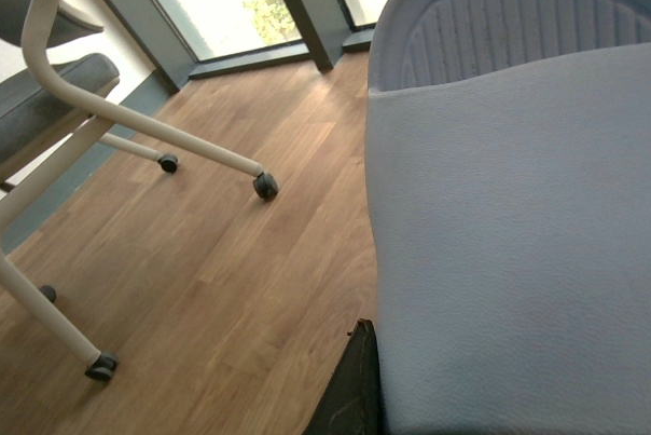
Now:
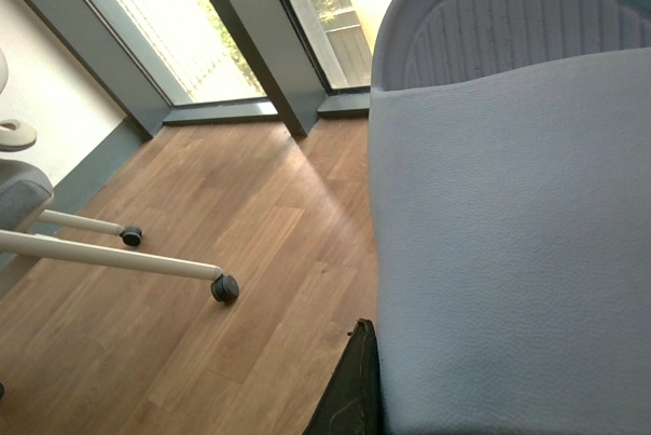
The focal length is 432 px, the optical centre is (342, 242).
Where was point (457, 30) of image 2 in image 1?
moved
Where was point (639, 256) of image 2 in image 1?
moved
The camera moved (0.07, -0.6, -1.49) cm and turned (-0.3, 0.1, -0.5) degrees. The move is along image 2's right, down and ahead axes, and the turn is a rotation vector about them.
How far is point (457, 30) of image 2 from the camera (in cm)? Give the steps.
Match in image 1: it moved, so can't triangulate
Depth ≈ 11.5 cm
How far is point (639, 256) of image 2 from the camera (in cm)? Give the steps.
Match in image 1: it moved, so can't triangulate
Depth ≈ 6.3 cm
